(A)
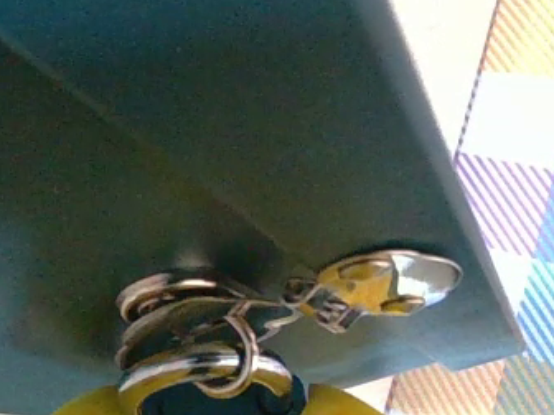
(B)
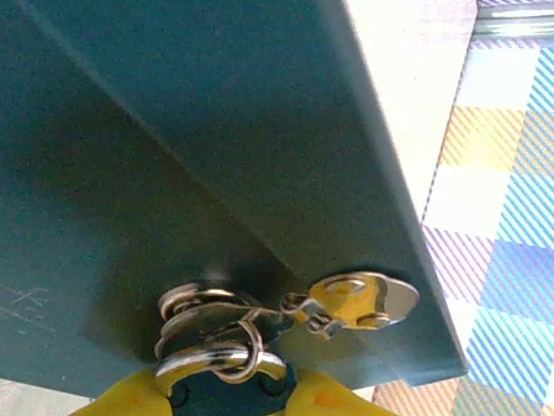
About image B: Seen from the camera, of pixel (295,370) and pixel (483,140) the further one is pixel (483,140).
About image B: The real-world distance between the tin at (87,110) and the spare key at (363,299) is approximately 46 mm.
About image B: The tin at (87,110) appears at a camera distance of 44 mm.
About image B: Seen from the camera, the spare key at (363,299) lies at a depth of 71 mm.
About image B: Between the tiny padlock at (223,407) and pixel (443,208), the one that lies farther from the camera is pixel (443,208).
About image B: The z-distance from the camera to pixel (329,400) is 80 mm.
